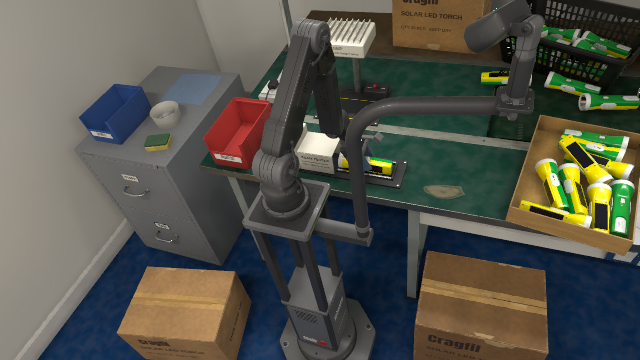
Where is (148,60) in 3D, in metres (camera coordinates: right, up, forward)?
(-0.911, 0.635, 2.308)

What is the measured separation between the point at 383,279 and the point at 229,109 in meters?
1.027

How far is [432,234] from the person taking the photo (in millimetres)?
2116

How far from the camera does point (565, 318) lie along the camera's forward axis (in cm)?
175.7

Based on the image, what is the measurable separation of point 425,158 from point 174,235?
50.31 inches

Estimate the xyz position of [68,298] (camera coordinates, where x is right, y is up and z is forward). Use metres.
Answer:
(-1.192, -0.562, 2.059)

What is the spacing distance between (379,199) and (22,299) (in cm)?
160.4

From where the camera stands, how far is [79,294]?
6.942 ft

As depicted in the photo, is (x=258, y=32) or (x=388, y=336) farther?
(x=258, y=32)

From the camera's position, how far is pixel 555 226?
1.147m

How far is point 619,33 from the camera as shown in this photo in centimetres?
164.0

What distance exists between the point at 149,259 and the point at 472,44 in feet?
6.641

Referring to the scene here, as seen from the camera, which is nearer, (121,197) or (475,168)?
(475,168)

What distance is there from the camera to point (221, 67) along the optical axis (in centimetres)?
291.4

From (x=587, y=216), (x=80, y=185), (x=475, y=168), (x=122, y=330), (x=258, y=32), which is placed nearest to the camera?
(x=587, y=216)

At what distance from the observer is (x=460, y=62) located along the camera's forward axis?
69.65 inches

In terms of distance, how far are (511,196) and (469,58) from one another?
74.2 cm

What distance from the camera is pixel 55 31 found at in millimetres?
1797

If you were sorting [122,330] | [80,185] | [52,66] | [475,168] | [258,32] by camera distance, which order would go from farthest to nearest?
[258,32] → [80,185] → [52,66] → [122,330] → [475,168]

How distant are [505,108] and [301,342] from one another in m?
1.321

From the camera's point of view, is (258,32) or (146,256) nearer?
(146,256)

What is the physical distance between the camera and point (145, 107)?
185.8 cm

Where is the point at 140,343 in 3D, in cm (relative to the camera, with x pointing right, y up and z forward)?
(-71.8, -65.4, 173.9)
